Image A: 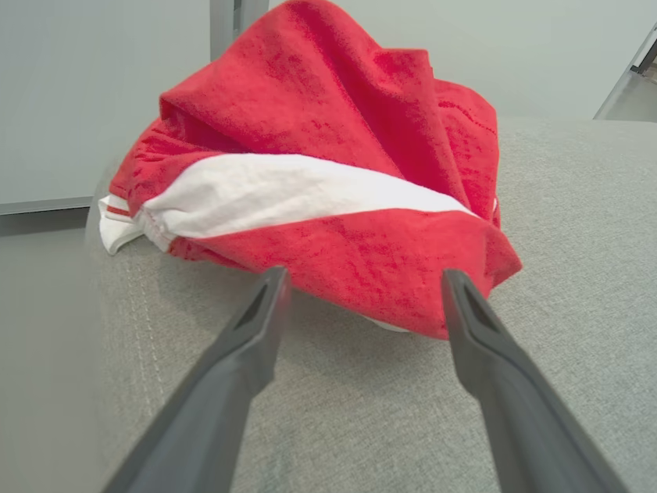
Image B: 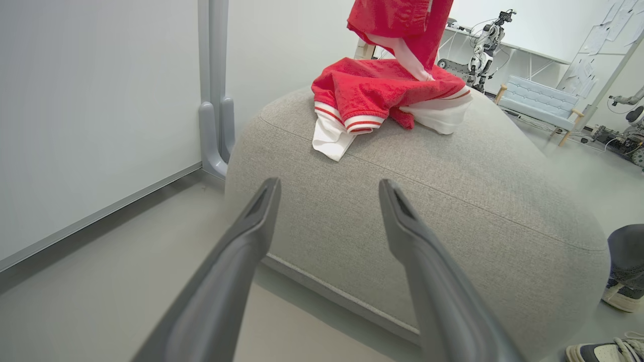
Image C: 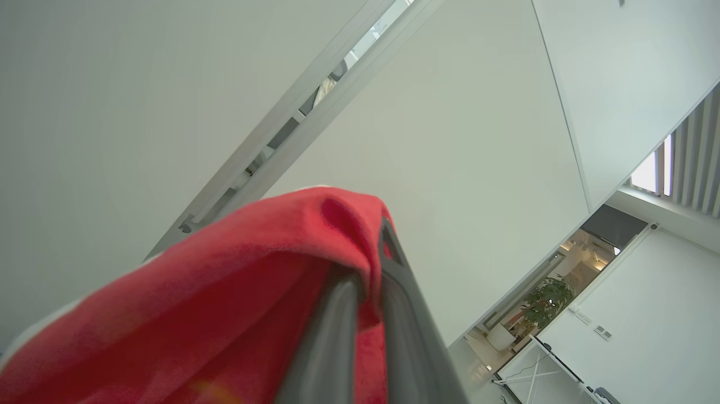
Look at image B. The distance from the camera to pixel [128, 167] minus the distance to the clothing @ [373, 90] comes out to 165 mm.
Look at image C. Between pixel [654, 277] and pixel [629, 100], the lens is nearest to pixel [629, 100].
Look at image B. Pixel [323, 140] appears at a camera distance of 321 mm.
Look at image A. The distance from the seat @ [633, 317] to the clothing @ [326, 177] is 234 mm.
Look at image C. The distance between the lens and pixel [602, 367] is 2569 mm.
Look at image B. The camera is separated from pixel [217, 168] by 639 mm.
